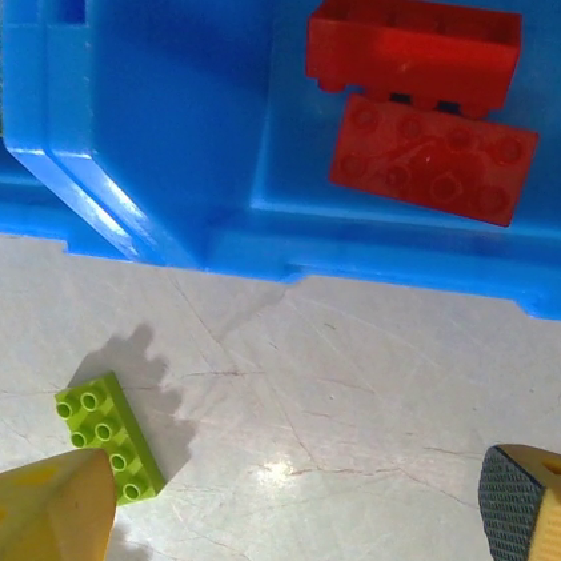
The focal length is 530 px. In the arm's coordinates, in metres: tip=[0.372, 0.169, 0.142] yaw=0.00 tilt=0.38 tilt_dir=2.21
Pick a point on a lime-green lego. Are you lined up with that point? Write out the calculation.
Lime-green lego: pixel (96, 411)
Spot straight below the gripper: (369, 317)
Offset right in the image ≈ -0.129 m
Offset up in the image ≈ -0.050 m
Image right, in the arm's axes = (cos(yaw), sin(yaw)) = (cos(0.00), sin(0.00)) = (1.000, 0.000)
Image up, in the arm's axes = (-sin(yaw), cos(yaw)) = (0.000, 1.000)
Move = offset right × image right + offset up × image up = -0.129 × (1.000, 0.000) + (-0.050) × (0.000, 1.000) = (-0.129, -0.050) m
Target = tip + move = (0.372, 0.169) + (-0.129, -0.050) = (0.243, 0.119) m
Distance to move = √((-0.129)² + (-0.050)²) = 0.138 m
Lined up (within 0.02 m)? 0.138 ≥ 0.02, so no
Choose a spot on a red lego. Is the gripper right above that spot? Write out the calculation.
Red lego: pixel (439, 160)
Spot straight below the gripper: (369, 317)
Offset right in the image ≈ 0.025 m
Offset up in the image ≈ 0.061 m
Image right, in the arm's axes = (cos(yaw), sin(yaw)) = (cos(0.00), sin(0.00)) = (1.000, 0.000)
Image up, in the arm's axes = (-sin(yaw), cos(yaw)) = (0.000, 1.000)
Move = offset right × image right + offset up × image up = 0.025 × (1.000, 0.000) + 0.061 × (0.000, 1.000) = (0.025, 0.061) m
Target = tip + move = (0.372, 0.169) + (0.025, 0.061) = (0.397, 0.230) m
Distance to move = √(0.025² + 0.061²) = 0.066 m
Lined up (within 0.02 m)? 0.066 ≥ 0.02, so no
